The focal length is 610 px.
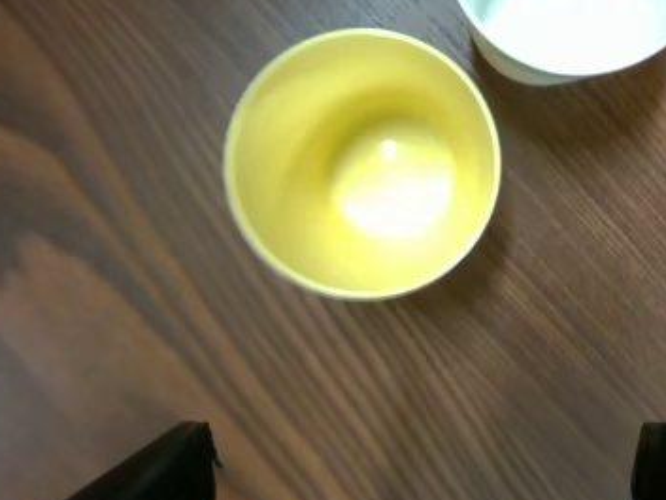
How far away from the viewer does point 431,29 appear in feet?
0.801

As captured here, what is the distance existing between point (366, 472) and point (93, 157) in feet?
0.588

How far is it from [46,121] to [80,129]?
0.015 metres

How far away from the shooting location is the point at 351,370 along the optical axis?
10.40 inches

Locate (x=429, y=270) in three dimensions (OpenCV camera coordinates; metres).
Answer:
(0.029, 0.006, 0.178)

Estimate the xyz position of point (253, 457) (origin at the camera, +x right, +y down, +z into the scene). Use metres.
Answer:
(-0.033, 0.090, 0.277)

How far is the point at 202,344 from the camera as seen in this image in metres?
0.277

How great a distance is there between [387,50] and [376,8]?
0.270 feet

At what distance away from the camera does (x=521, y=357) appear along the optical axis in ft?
0.816

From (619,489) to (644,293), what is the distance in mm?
85

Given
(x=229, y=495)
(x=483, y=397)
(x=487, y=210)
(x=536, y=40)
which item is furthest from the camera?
(x=229, y=495)

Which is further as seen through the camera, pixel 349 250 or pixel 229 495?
pixel 229 495

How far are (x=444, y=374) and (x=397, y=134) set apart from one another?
102 millimetres

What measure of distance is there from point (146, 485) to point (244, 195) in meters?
0.113

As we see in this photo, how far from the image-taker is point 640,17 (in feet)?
0.730

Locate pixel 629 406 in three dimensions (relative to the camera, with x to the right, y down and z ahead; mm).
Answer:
(124, 66, 241)

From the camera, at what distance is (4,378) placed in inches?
11.73

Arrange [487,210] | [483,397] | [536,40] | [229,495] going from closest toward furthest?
[487,210] → [536,40] → [483,397] → [229,495]

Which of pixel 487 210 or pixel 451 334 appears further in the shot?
pixel 451 334

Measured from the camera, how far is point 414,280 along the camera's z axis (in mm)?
175

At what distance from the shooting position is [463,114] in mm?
184

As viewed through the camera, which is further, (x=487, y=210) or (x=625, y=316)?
(x=625, y=316)

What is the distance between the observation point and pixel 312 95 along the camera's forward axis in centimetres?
20.1
